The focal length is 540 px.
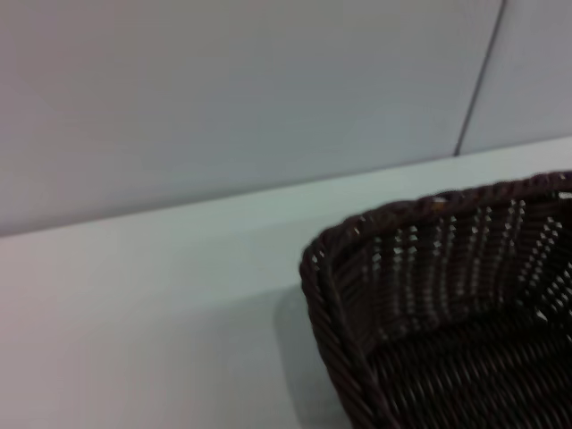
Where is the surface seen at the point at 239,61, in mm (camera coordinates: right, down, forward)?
(-31, -120, 421)

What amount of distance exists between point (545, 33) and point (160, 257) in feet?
1.263

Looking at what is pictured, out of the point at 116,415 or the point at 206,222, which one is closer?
the point at 116,415

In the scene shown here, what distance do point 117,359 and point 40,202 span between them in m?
0.164

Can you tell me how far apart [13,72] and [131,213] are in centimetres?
16.2

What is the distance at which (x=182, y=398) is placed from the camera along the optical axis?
367mm

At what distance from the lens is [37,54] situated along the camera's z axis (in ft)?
1.222

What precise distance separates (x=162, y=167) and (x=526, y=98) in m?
0.353

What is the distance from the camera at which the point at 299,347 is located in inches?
15.72

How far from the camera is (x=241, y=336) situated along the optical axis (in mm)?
404

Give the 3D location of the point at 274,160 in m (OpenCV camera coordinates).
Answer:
(-0.005, -0.052, 0.502)

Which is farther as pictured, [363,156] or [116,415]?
[363,156]

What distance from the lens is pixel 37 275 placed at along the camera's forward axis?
1.465 ft

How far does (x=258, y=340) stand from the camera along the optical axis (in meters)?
0.402

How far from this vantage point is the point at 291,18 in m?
0.409

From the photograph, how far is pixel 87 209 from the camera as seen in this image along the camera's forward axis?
483mm
